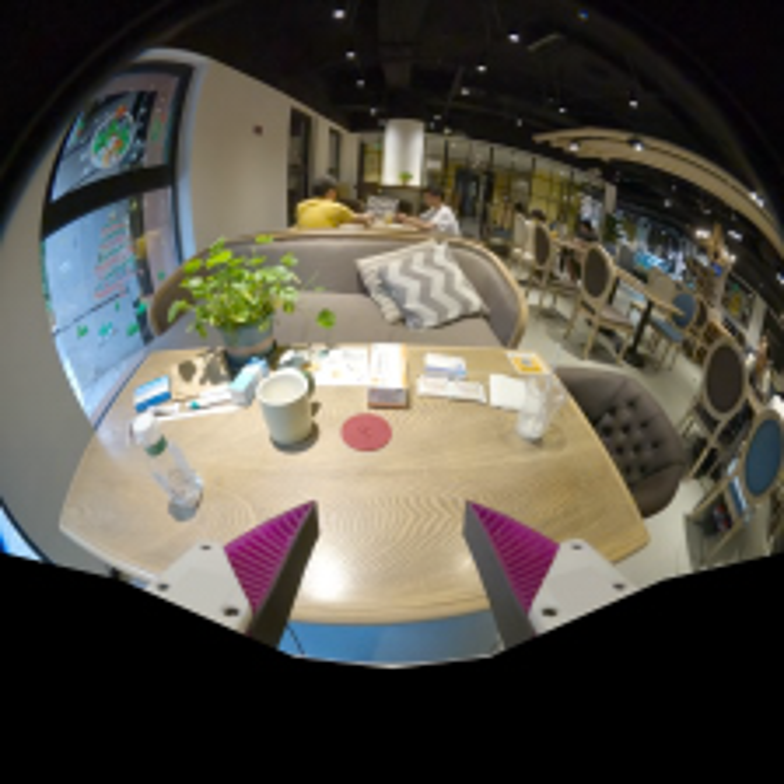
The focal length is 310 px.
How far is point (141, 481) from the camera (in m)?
0.387
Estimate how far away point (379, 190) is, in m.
3.871
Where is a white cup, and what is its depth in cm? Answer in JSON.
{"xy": [288, 404], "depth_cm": 44.5}
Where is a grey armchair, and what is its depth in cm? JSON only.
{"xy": [649, 428], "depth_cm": 69.6}
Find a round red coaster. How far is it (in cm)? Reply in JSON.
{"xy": [369, 435], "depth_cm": 53.2}
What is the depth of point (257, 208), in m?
2.264
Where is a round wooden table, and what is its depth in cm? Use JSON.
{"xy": [386, 498], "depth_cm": 43.4}
